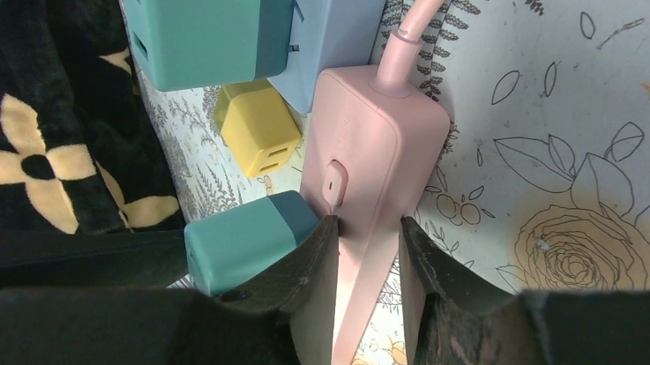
What is the lateral distance, with direction, from the gripper tips to the yellow plug at pixel [260, 135]? Tell me briefly.
Just about 0.055 metres to the left.
Left or right of the claw is the small teal cube-shaped plug at pixel [208, 9]? Tell me briefly.
Left, as far as I can tell.
Compute the distance from the fingertips to the lighter teal plug at pixel [240, 239]. Tell me briefly.
0.048 metres, roughly.
